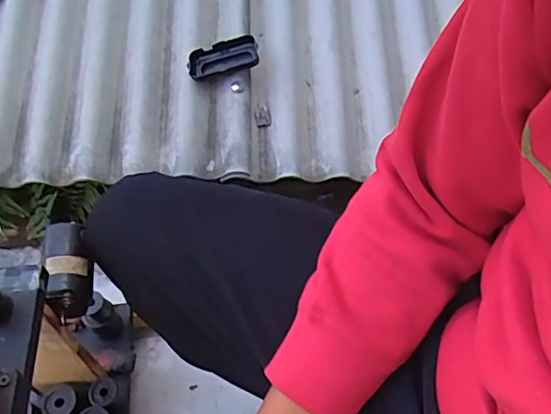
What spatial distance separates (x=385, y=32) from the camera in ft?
2.987

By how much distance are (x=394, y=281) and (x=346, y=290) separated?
0.040 m

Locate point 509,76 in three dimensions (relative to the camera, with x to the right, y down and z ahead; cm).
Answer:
(13.3, -7.4, 30.1)

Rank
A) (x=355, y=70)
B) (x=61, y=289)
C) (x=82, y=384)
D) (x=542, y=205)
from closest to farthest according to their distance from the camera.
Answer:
(x=542, y=205) → (x=61, y=289) → (x=82, y=384) → (x=355, y=70)

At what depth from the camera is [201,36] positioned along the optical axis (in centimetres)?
90.6

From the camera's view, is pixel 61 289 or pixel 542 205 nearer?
pixel 542 205

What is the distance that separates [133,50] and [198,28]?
0.399ft

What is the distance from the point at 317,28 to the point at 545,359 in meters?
0.707

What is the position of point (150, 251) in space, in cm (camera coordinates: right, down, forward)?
(-13.7, 4.9, 57.9)

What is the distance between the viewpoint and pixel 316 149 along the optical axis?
809 millimetres

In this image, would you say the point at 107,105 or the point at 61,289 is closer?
the point at 61,289

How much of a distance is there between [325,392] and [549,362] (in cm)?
17.8

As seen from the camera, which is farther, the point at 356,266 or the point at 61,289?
the point at 61,289

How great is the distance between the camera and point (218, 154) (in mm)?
786

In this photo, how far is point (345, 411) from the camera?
1.416 ft

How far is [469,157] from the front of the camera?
376 mm

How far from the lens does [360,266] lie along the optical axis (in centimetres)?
43.8

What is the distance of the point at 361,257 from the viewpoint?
441 millimetres

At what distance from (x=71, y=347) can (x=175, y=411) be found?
24.8cm

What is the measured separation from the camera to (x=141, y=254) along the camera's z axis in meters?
0.577

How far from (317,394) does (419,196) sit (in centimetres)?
17.9

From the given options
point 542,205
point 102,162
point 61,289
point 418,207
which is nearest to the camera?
point 542,205

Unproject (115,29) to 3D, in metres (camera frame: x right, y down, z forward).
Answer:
(-0.267, -0.297, 0.888)
